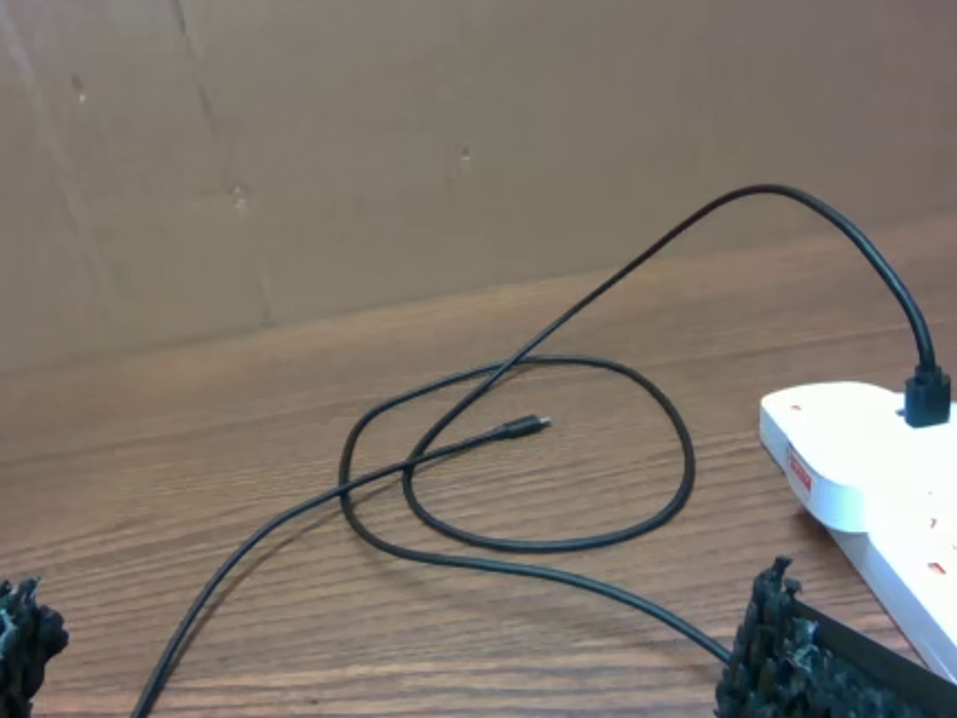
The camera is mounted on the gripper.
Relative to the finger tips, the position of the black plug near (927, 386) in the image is higher.
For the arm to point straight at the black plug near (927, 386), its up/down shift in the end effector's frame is 49 millimeters down.
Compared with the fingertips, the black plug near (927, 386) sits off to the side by 200 millimeters to the right.
